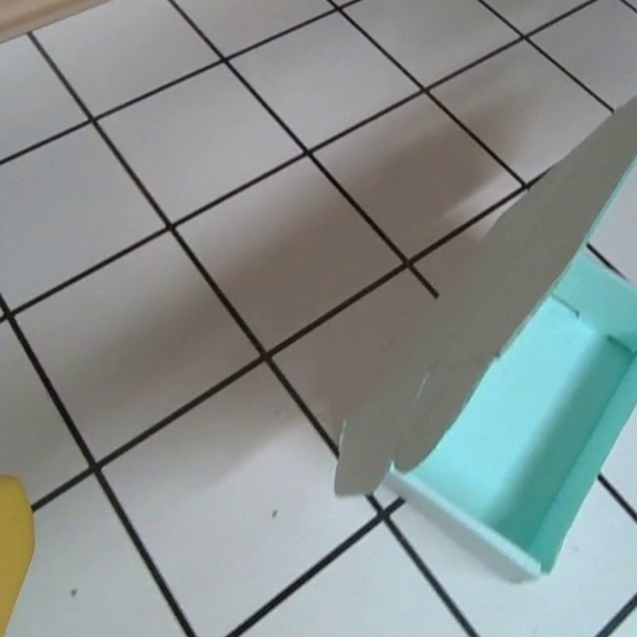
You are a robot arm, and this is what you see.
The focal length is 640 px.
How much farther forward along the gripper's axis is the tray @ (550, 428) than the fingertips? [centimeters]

19.3

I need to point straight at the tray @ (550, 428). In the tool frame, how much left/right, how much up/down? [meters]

right by 0.109, down by 0.144

